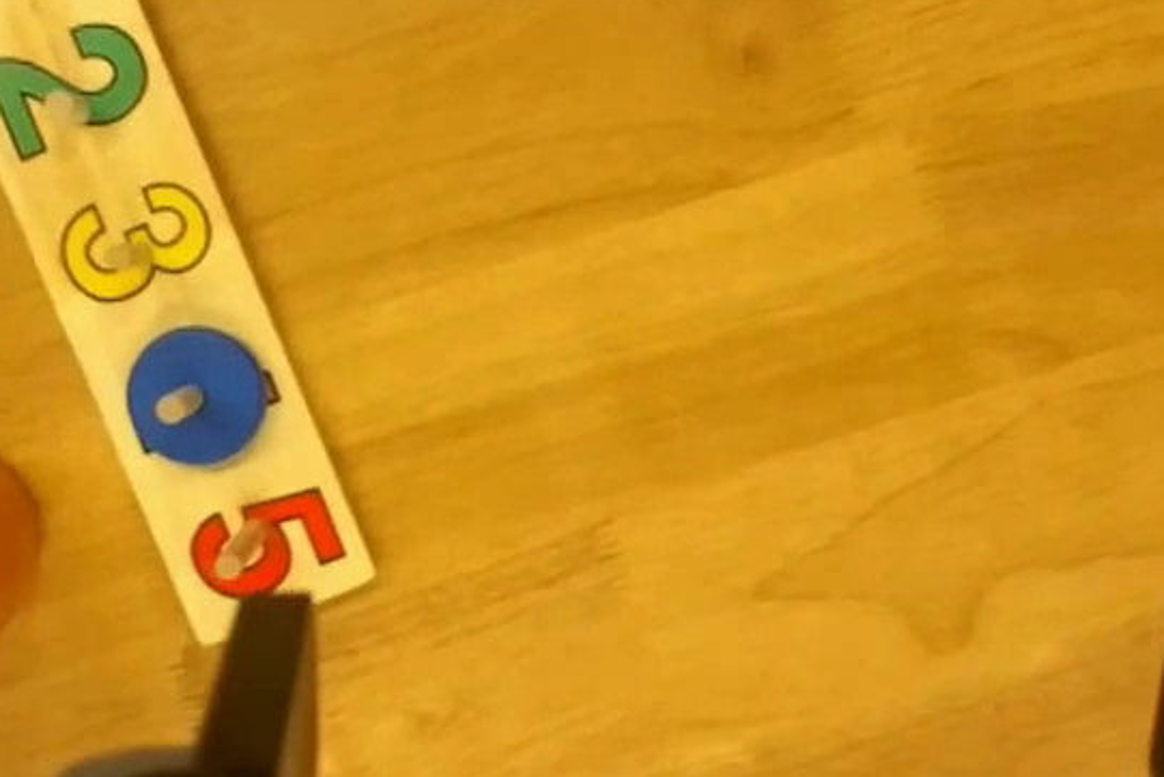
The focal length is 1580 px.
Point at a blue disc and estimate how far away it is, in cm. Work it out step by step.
Pixel: (190, 358)
Endpoints: (128, 397), (267, 397)
Size in pixels = 267 - 128 = 139 px
Real size ≈ 3.9 cm
Depth = focal length · real size / size in pixels = 1580 · 3.9 / 139 = 44.3 cm
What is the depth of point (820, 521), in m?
0.454
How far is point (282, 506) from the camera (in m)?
0.445
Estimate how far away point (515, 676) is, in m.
0.461
